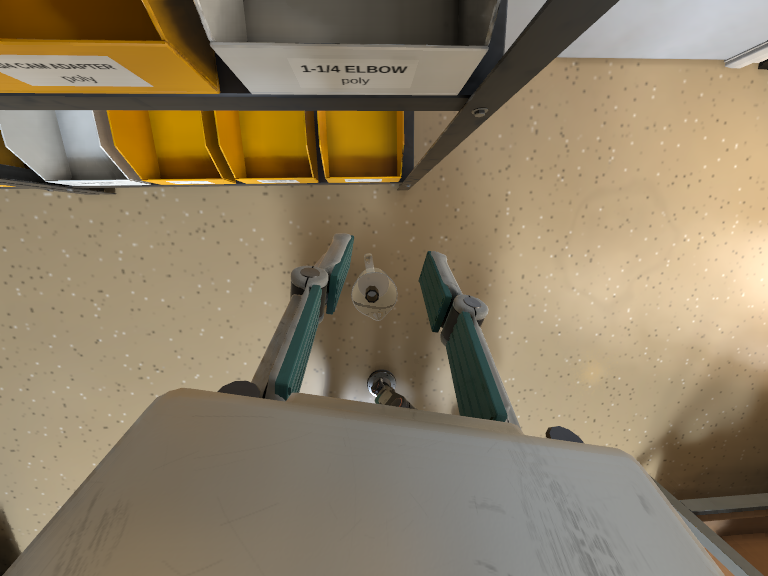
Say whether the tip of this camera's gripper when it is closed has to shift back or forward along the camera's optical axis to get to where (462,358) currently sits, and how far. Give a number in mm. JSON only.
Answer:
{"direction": "back", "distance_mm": 60}

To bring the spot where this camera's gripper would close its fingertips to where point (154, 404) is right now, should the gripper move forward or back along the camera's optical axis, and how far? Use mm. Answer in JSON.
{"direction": "back", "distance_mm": 126}

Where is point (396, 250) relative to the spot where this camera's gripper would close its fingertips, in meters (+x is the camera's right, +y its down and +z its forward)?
(0.036, -0.103, 0.651)

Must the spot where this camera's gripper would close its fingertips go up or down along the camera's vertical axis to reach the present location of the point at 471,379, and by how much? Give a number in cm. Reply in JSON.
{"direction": "down", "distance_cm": 4.5}

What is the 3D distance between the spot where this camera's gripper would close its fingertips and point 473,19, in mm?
182

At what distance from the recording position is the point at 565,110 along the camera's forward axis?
0.765 m

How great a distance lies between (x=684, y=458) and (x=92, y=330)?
215.9 cm

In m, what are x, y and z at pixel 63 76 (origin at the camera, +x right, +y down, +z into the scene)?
(-0.222, -0.147, 0.188)

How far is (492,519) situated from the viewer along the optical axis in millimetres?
41

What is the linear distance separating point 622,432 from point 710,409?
0.346 metres

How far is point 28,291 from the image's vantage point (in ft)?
2.577

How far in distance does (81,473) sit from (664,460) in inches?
84.47

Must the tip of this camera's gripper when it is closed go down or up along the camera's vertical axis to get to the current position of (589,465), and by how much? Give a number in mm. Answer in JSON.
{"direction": "down", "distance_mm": 45}

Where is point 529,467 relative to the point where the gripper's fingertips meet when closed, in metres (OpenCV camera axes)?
(0.024, 0.043, -0.123)

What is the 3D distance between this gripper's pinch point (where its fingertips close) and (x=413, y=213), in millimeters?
670

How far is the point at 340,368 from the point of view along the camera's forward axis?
89.8 centimetres

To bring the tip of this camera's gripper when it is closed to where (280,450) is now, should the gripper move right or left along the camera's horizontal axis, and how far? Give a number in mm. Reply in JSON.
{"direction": "left", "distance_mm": 19}

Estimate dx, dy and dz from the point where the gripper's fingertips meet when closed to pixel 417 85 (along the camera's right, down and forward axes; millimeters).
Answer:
(24, -147, 38)

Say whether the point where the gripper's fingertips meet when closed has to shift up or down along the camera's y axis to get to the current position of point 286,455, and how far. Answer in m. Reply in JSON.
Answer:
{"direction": "down", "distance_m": 0.037}

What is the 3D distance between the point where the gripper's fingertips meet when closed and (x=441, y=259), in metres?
0.035
